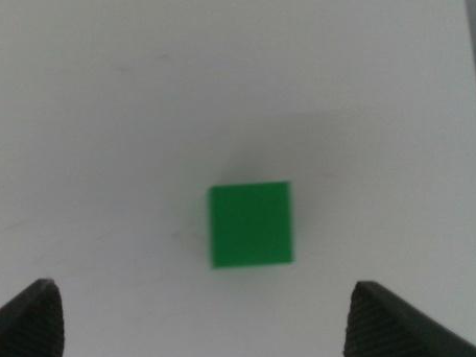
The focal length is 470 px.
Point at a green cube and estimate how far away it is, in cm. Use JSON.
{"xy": [251, 225], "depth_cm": 31.5}
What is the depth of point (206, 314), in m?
0.335
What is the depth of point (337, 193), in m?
0.342
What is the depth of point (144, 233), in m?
0.341
